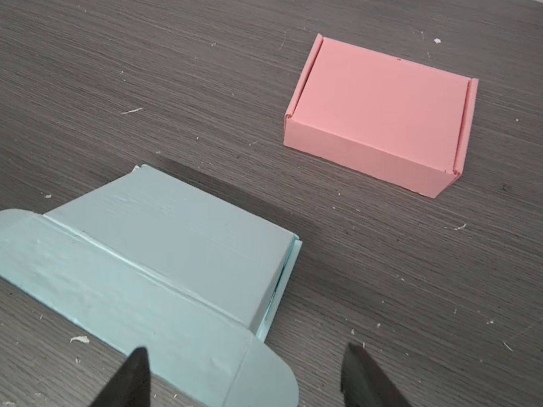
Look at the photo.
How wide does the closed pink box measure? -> 0.153 m
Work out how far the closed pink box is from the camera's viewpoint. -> 0.300 m
